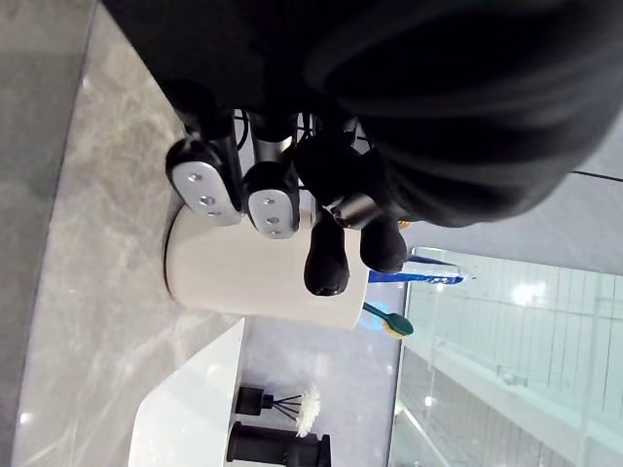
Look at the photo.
1. camera-to-point at 232,228 minus camera-to-point at 187,129?
79 millimetres behind.
2. For this image, determine the depth of the point at 431,227.
It's 570 millimetres away.
3. Depth of the point at 82,77 from the viewer?
The camera is 90 millimetres from the point at 82,77.
